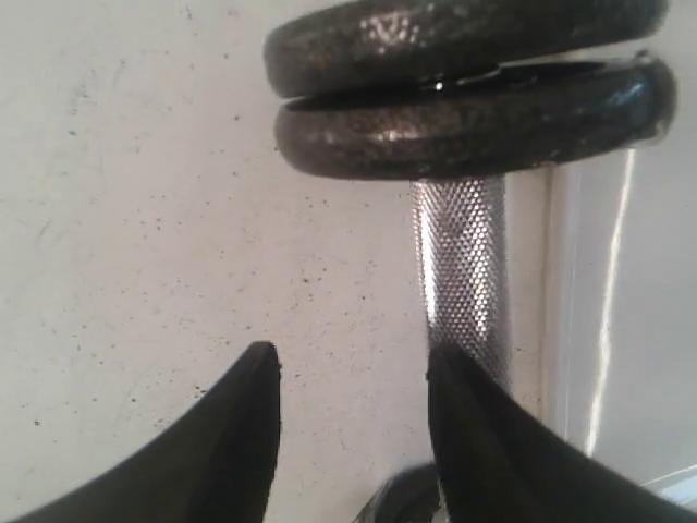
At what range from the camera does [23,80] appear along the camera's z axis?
146 mm

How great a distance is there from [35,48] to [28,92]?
1.2cm

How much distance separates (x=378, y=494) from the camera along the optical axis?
21.3 centimetres

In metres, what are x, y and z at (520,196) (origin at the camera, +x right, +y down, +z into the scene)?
(0.072, -0.017, 0.223)

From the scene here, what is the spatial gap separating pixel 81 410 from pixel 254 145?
98 mm

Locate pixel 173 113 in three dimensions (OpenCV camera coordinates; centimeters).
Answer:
(-5.2, -3.7, 16.3)

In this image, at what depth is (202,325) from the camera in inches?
7.00

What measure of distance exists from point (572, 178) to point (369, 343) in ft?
0.38

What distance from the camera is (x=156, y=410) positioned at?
0.18 meters

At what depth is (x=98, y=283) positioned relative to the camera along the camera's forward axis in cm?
16.2

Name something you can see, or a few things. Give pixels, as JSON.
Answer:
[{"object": "bar", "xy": [460, 263]}, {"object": "black plate", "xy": [457, 37]}]

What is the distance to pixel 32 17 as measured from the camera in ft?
0.47

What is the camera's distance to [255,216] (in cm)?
18.0

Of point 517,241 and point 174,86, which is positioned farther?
point 517,241

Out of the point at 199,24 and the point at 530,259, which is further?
the point at 530,259

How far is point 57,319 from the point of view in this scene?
0.522 ft

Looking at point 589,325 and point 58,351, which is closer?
point 58,351

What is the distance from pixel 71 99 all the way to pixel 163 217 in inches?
1.62
